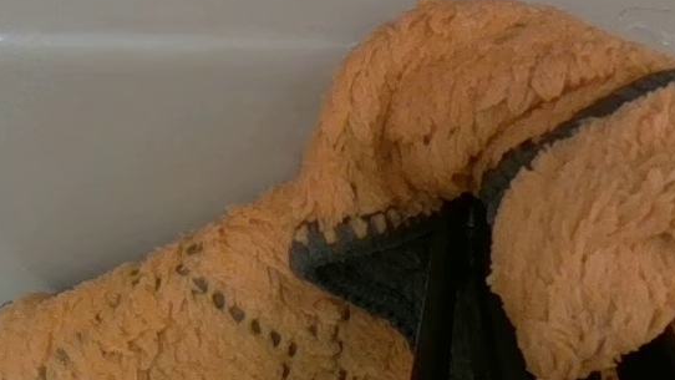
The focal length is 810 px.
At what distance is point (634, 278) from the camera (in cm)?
8.4

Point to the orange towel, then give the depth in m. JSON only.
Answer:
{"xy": [401, 280], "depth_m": 0.126}

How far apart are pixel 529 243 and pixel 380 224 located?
0.126 feet

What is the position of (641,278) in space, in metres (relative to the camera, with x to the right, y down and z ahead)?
(0.033, 0.010, 0.084)

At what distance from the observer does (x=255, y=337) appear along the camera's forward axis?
0.449 feet

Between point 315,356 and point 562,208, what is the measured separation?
0.062 metres

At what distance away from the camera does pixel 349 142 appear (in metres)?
0.128

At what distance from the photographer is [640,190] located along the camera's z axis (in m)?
0.085

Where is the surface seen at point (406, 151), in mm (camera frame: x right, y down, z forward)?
(10, -6, 120)

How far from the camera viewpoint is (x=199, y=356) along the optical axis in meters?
0.139

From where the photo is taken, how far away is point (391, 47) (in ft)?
0.421

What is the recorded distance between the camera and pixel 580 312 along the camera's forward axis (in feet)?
0.276

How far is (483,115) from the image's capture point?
113 mm
